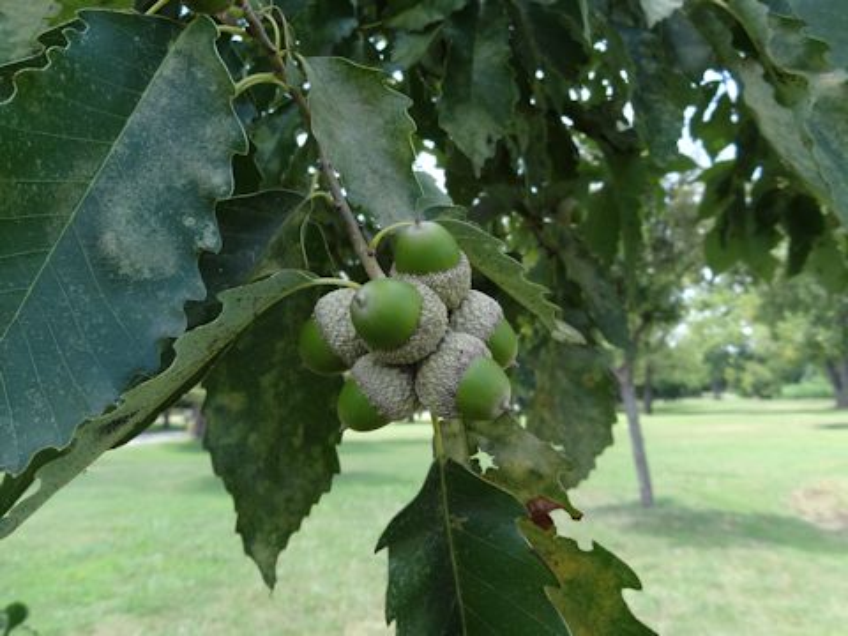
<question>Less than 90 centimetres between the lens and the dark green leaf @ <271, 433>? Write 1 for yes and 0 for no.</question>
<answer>1</answer>
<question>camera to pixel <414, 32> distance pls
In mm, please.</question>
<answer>477</answer>
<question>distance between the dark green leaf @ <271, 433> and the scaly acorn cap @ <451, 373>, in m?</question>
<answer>0.08</answer>
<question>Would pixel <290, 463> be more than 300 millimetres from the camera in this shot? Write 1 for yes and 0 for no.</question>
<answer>1</answer>
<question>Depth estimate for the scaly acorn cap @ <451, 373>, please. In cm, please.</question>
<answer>33</answer>
